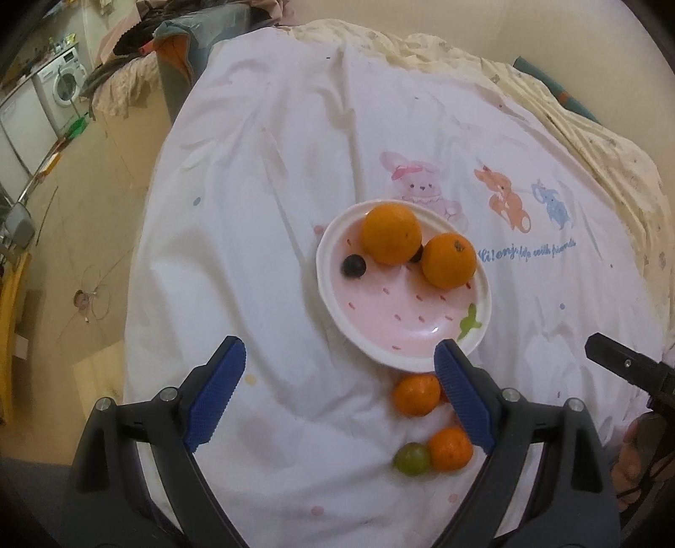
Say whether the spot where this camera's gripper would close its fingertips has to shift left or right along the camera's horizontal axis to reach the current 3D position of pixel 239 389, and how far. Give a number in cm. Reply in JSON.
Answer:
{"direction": "left", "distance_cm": 7.8}

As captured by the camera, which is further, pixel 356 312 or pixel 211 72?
pixel 211 72

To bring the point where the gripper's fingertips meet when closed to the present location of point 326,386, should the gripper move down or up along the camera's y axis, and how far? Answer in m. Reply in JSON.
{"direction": "down", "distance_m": 0.061}

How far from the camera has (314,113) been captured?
0.37 meters

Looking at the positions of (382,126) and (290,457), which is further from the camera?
(382,126)

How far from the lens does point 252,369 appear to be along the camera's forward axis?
19.1cm

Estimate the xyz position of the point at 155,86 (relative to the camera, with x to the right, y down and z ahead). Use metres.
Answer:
(-0.452, -0.453, 0.392)

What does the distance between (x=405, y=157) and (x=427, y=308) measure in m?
0.23

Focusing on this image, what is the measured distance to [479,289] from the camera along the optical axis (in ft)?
0.88

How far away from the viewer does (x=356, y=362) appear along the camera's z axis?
0.711 feet

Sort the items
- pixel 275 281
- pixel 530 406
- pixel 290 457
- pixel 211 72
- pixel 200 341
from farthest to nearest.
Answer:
pixel 211 72
pixel 275 281
pixel 200 341
pixel 290 457
pixel 530 406

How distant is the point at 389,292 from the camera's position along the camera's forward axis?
10.49 inches

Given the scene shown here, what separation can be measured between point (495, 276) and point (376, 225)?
0.18m

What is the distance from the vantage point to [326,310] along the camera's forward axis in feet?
0.77

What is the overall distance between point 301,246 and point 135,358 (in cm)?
20.7

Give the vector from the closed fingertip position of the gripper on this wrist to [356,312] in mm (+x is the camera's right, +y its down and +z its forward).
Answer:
(17, 5, 112)

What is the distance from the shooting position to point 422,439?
19.4 cm

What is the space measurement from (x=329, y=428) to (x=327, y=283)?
0.13 m

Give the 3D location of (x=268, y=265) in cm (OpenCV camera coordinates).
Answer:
(-6.6, -0.5, 23.7)

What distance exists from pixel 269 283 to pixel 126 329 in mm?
169

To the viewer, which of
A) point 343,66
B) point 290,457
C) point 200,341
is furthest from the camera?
point 343,66

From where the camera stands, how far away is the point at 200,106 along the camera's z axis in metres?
0.28

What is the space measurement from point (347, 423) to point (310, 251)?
167 mm

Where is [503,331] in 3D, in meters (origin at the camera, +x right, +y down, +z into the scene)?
(0.194, 0.072, 0.256)

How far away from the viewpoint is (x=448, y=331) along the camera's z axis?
25.0 cm

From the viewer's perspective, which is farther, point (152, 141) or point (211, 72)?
point (152, 141)

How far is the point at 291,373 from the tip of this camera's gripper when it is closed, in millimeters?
92
